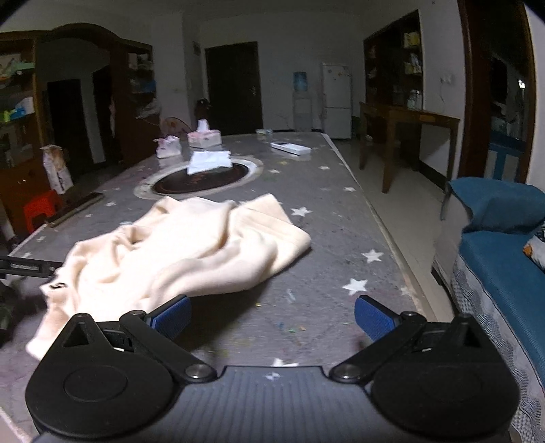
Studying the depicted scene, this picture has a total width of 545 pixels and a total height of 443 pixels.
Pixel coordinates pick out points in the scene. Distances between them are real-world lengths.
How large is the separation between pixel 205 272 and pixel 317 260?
0.125 m

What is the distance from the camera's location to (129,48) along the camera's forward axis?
2.568 m

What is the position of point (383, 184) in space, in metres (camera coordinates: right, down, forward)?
(1.018, -0.471, 2.133)

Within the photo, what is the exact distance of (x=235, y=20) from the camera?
11.414ft

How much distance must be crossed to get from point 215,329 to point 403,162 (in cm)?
349.6

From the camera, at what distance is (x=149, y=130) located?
3.570 m

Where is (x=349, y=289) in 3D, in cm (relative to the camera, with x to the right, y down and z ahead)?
(7.3, 5.0, 22.6)

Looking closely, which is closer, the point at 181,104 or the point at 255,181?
the point at 255,181

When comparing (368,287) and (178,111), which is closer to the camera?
(368,287)

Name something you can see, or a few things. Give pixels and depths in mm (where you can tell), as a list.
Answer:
- cream garment (191, 252)
- grey star-printed table (327, 218): 346 mm
- blue sofa (504, 273)

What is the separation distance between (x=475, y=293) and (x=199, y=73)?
511.0 centimetres

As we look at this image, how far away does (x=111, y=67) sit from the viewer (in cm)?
259.6

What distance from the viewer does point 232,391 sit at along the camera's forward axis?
0.049 meters

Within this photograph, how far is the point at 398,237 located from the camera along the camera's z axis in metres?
1.517

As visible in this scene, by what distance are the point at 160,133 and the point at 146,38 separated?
183.6cm

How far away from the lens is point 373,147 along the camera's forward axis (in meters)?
3.677

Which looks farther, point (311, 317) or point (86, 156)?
point (86, 156)

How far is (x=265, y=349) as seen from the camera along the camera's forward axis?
17.6 centimetres
